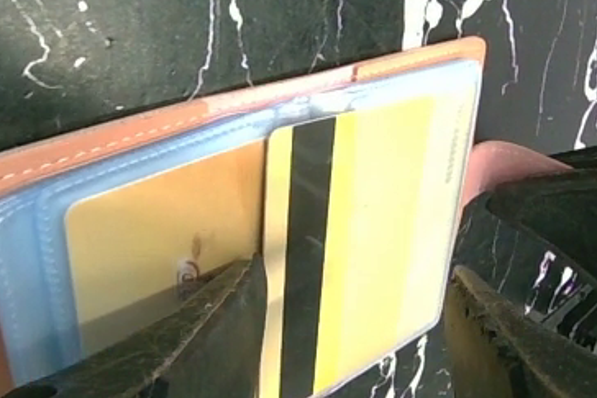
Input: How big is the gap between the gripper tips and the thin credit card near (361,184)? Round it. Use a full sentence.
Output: Measured from the fingertips, the thin credit card near (361,184) is 3 cm away.
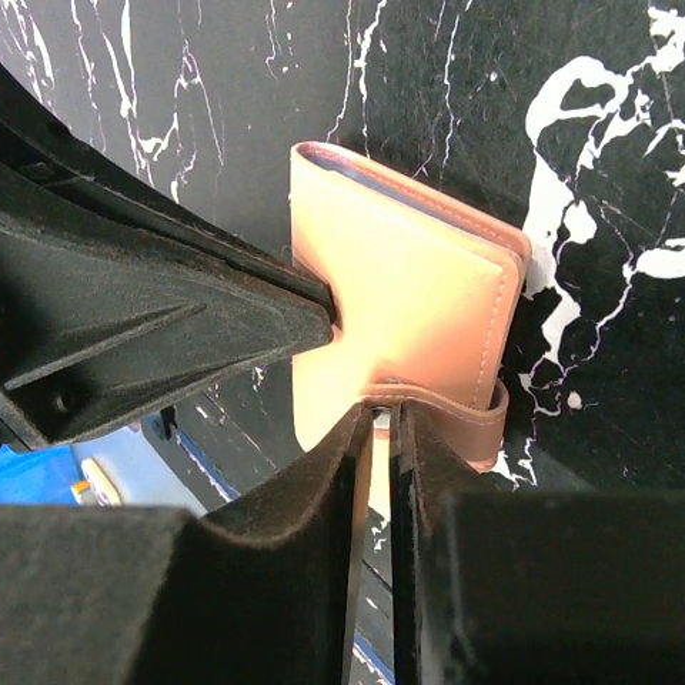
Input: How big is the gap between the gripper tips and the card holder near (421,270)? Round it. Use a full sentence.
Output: Measured from the fingertips, the card holder is 4 cm away.
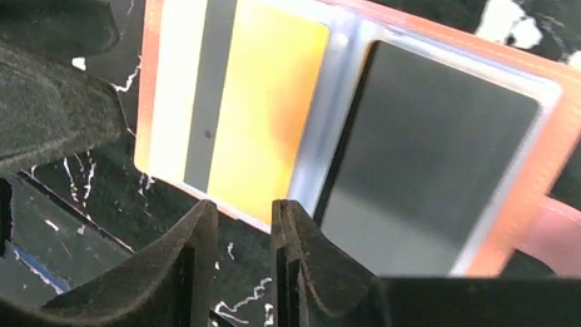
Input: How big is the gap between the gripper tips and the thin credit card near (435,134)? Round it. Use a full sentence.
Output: Measured from the fingertips, the thin credit card near (435,134) is 7 cm away.
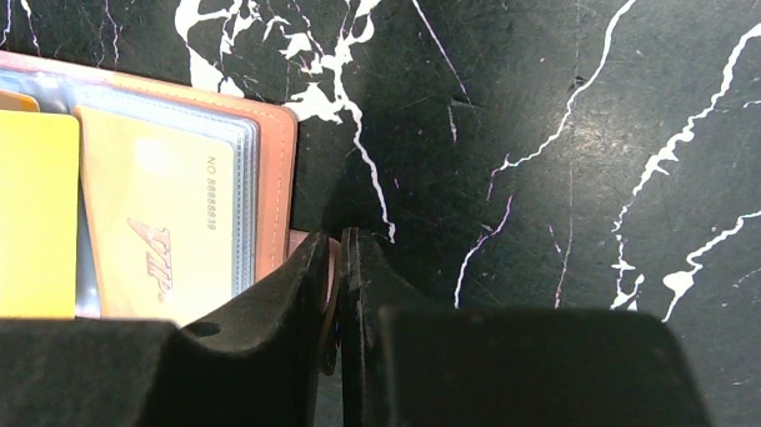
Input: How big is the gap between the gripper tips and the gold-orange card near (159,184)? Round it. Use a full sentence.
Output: Measured from the fingertips, the gold-orange card near (159,184) is 6 cm away.
